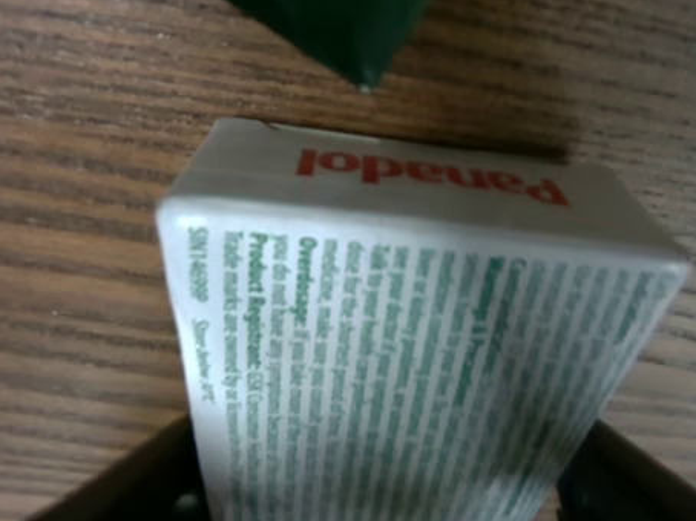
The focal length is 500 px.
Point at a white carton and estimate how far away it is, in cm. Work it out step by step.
Pixel: (425, 288)
Edges: (177, 321), (655, 321)
Apparent span = 655 - 177 = 478 px
Actual span ~ 5.5 cm
Distance from the camera = focal length * actual span / apparent span = 500 * 5.5 / 478 = 5.8 cm
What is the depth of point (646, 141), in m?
0.07
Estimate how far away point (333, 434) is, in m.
0.07
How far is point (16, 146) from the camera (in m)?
0.06
